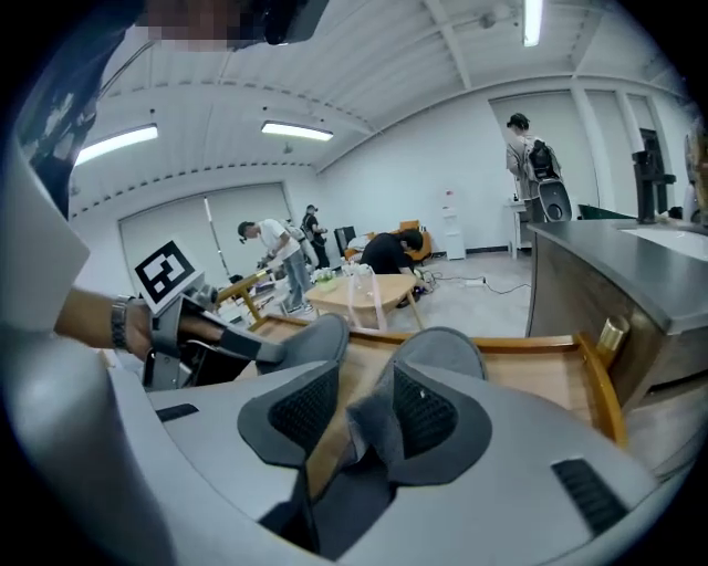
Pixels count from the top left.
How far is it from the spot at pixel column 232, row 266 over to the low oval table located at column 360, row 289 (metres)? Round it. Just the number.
3.1
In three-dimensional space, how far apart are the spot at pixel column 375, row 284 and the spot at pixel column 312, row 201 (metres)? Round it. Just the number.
3.9
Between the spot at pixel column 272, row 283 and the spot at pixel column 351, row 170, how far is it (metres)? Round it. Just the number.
3.0
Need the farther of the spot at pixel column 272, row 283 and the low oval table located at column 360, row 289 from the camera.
spot at pixel column 272, row 283
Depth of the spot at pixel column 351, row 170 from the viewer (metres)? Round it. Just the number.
3.4
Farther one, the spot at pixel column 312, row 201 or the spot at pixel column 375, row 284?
spot at pixel column 312, row 201
